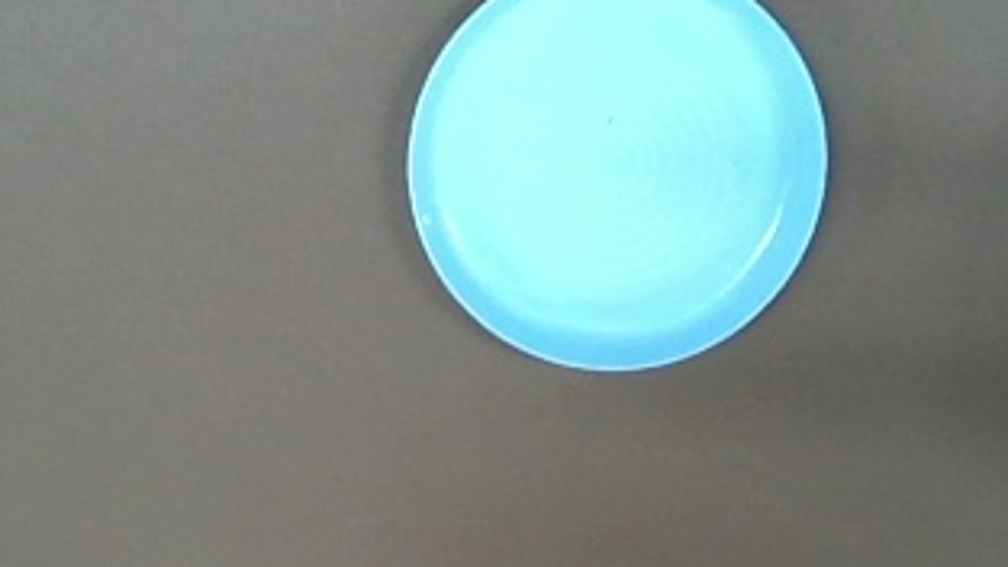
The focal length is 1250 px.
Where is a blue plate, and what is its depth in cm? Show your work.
Location: (616, 162)
Opposite edges: (427, 257), (807, 67)
Span in pixels = √((807 - 427)² + (257 - 67)²) = 425 px
Actual span ≈ 18.7 cm
Depth = focal length · actual span / span in pixels = 1250 · 18.7 / 425 = 55.0 cm
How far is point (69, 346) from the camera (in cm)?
60.1
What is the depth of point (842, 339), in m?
0.588
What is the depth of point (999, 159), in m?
0.566
